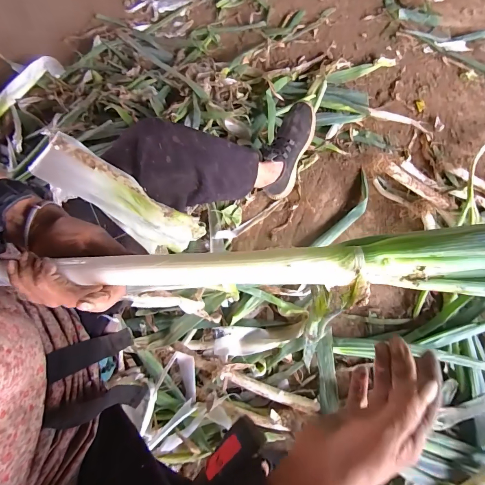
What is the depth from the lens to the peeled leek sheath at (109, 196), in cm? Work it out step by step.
Edges: (40, 154), (186, 248)
True size across the line of sight ≈ 24.9 cm
Size in the image = √((186 - 40)² + (248 - 154)²) = 174 px
Focal length ≈ 310 px
Depth = focal length · true size / size in the image = 310 · 24.9 / 174 = 44.4 cm
